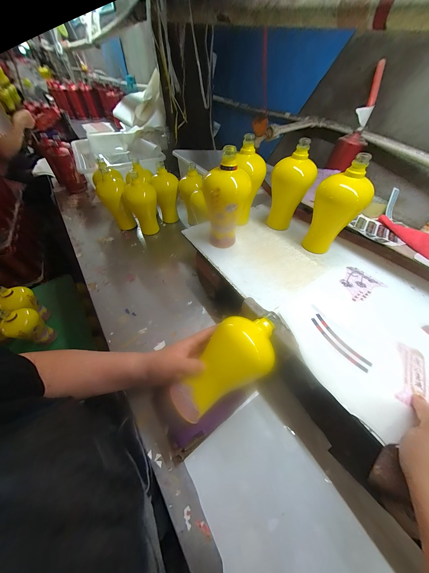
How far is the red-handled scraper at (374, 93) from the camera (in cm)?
52.9
